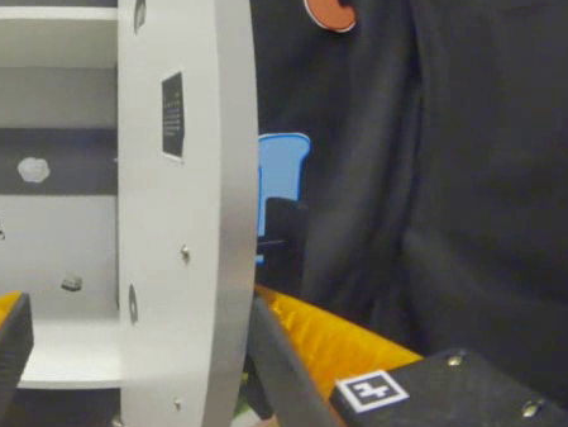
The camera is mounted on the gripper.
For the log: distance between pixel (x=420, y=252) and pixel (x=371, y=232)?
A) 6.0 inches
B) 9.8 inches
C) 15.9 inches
A

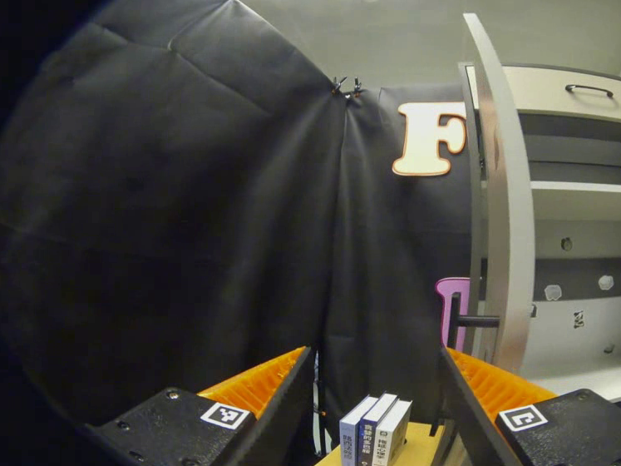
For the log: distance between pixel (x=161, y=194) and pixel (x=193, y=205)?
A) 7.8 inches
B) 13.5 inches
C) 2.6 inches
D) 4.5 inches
C

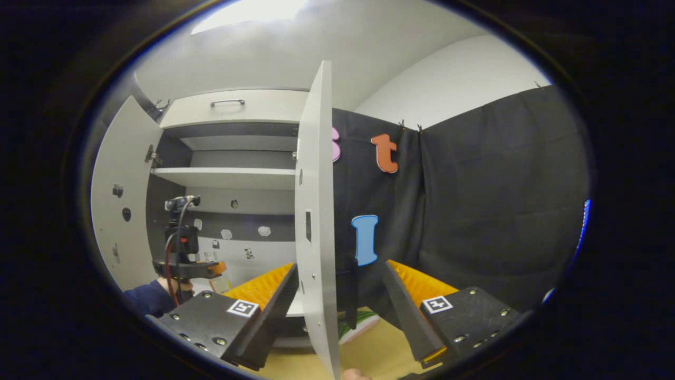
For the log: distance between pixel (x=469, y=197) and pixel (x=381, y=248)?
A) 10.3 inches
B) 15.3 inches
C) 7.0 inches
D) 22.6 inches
D

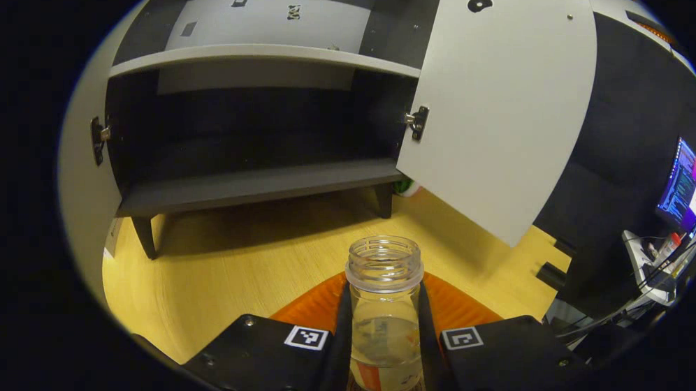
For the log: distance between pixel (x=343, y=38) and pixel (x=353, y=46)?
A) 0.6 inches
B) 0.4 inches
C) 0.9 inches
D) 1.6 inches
D

